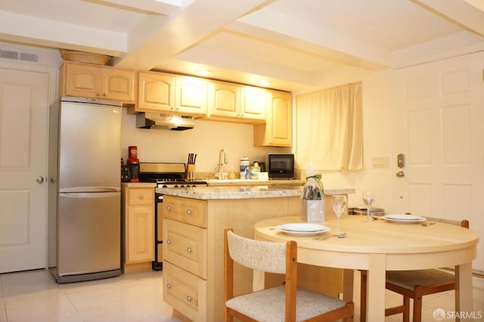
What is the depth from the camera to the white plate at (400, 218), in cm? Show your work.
Edges: (381, 217), (426, 219)
True size across the view: about 26.2 cm
Size in the image = sqrt((426 - 381)^2 + (219 - 217)^2) = 45 px
Focal length: about 370 px
Distance = focal length * true size / size in the image = 370 * 26.2 / 45 = 215.4 cm
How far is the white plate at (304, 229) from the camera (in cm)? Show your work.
Edges: (274, 228), (329, 228)
True size across the view: about 25.8 cm
Size in the image = 329 - 274 = 55 px
Distance = focal length * true size / size in the image = 370 * 25.8 / 55 = 173.6 cm
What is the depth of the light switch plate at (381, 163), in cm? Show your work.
Edges: (372, 162), (388, 162)
True size across the view: about 19.5 cm
Size in the image = 388 - 372 = 16 px
Distance = focal length * true size / size in the image = 370 * 19.5 / 16 = 450.9 cm
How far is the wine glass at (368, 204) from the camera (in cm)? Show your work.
Edges: (364, 191), (370, 219)
True size across the view: about 16.2 cm
Size in the image = sqrt((370 - 364)^2 + (219 - 191)^2) = 29 px
Distance = focal length * true size / size in the image = 370 * 16.2 / 29 = 206.7 cm
